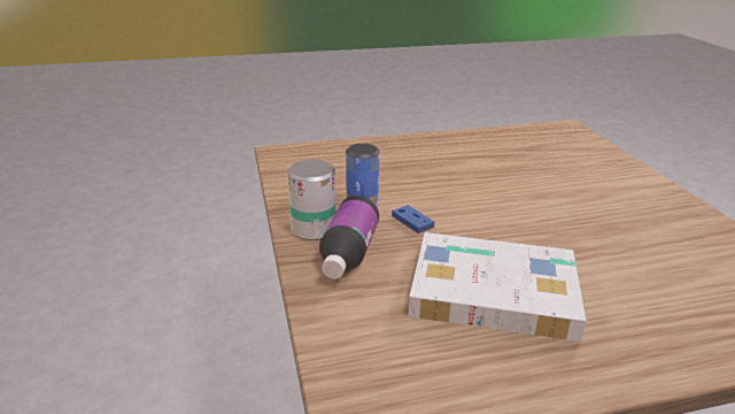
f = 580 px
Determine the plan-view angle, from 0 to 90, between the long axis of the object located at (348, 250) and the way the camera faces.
12°
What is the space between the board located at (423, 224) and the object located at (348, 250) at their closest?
0.056 meters
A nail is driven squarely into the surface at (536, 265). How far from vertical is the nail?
0°
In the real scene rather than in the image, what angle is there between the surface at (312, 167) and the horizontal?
0°
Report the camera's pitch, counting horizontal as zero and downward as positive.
29°
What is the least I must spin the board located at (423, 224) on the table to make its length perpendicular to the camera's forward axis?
54°
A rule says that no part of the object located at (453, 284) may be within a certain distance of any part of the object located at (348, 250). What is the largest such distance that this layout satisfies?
0.076 meters
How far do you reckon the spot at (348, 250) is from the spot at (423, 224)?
0.181 meters
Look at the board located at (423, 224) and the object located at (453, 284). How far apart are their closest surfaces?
0.050 meters
